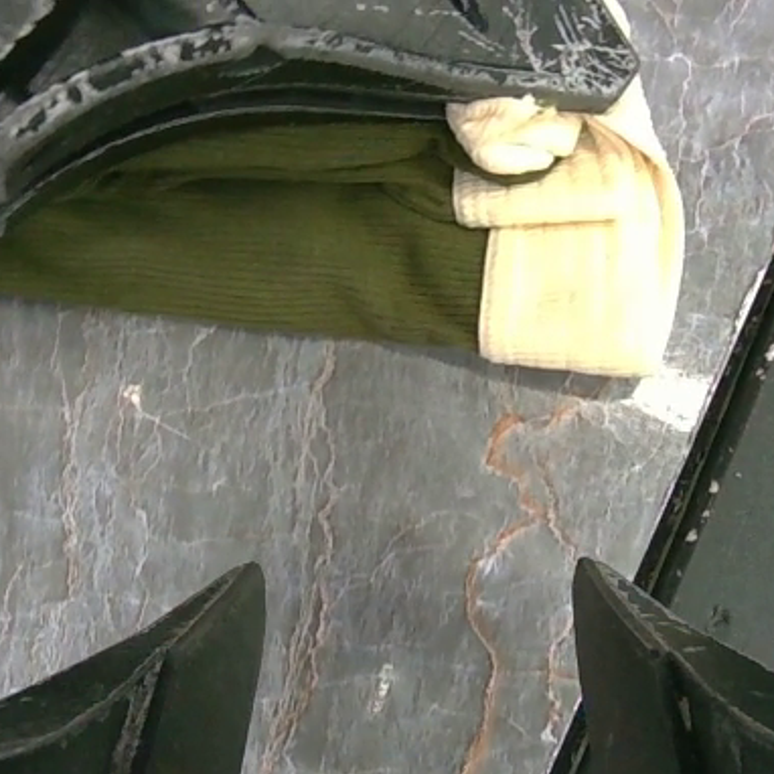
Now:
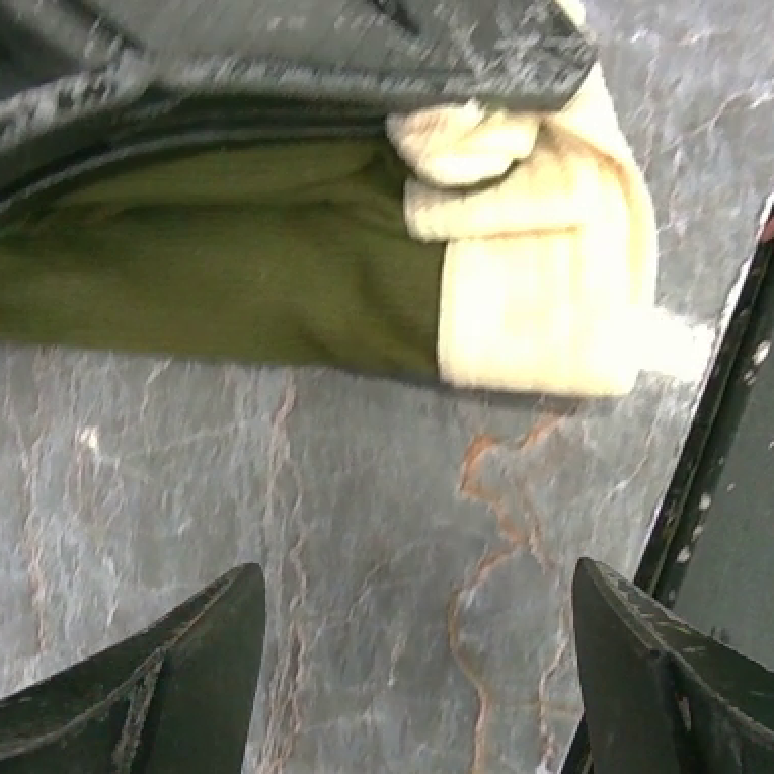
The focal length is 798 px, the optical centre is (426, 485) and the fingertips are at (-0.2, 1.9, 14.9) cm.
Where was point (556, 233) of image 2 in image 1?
[593, 225]
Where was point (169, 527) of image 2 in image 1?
[203, 484]
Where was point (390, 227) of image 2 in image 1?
[438, 212]
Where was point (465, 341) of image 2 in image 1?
[502, 321]
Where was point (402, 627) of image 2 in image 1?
[421, 590]
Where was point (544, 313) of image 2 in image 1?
[578, 298]
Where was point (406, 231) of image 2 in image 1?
[453, 217]
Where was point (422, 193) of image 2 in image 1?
[470, 182]
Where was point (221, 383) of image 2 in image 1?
[264, 350]
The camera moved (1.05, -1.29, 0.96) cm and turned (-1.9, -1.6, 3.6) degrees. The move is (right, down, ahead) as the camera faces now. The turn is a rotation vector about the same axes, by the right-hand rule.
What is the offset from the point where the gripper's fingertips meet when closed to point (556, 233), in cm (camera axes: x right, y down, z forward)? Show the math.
Same point in image 1: (593, 225)
Lens distortion: small
With the camera's turn undone = (593, 225) rotated by (1.9, 1.6, -3.6) degrees = (601, 183)
Shift in y = 183 - 233 = -50 px
Pixels from centre = 183 - 485 = -302 px
Depth = (focal length * move down - pixels from centre * move ahead) / shift = (798 * (-1.29) - (-302) * 0.96) / (-50) = (-1029.42 - (-289.92)) / (-50) = -739.5 / (-50) = 14.8 cm
Right of the camera = (x - centre x) * depth / focal length = (556 - 426) * 14.8 / 798 = 2.4 cm
Down from the camera = (y - centre y) * depth / focal length = (233 - 485) * 14.8 / 798 = -4.7 cm
From the fingertips = (right, down, depth) - fingertips = (2.4, -4.7, 14.8) - (-0.2, 1.9, 14.9) = (2.6, -6.6, -0.1) cm
Is that point where the fingertips would close? no
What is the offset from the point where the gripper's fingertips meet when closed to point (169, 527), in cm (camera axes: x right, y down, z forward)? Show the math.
Same point in image 1: (203, 484)
Lens distortion: small
With the camera's turn undone = (203, 484) rotated by (1.9, 1.6, -3.6) degrees = (226, 471)
Shift in x = 226 - 169 = 57 px
Pixels from centre = 226 - 426 = -200 px
Depth = (focal length * move right - pixels from centre * move ahead) / shift = (798 * 1.05 - (-200) * 0.96) / 57 = (837.9 - (-192)) / 57 = 1029.9 / 57 = 18.1 cm
Right of the camera = (x - centre x) * depth / focal length = (169 - 426) * 18.1 / 798 = -5.8 cm
Down from the camera = (y - centre y) * depth / focal length = (527 - 485) * 18.1 / 798 = 1.0 cm
From the fingertips = (right, down, depth) - fingertips = (-5.8, 1.0, 18.1) - (-0.2, 1.9, 14.9) = (-5.6, -0.9, 3.2) cm
Is that point where the fingertips would close? no
